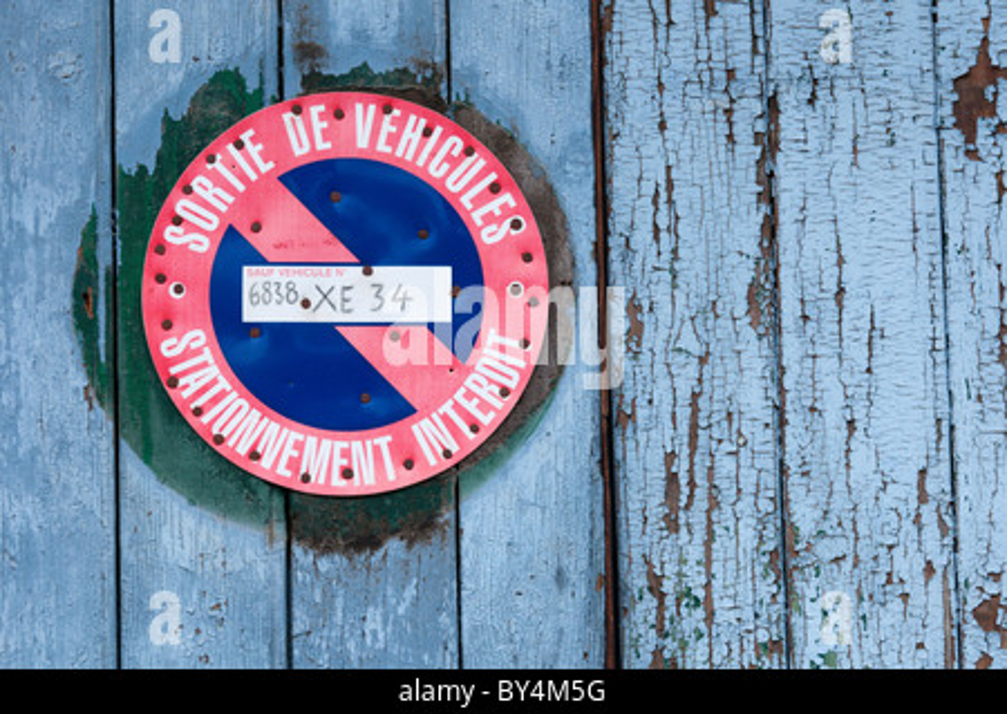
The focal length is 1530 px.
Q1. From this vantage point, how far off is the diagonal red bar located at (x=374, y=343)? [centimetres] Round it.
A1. 113 centimetres.

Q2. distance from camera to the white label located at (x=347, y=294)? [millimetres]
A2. 1129 millimetres.

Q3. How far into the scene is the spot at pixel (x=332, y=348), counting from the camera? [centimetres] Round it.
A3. 113 centimetres.

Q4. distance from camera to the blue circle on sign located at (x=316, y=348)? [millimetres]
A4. 1127 millimetres.

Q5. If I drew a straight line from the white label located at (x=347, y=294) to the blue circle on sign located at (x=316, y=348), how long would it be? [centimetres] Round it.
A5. 5 centimetres.

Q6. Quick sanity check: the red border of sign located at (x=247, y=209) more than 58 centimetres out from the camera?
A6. Yes.

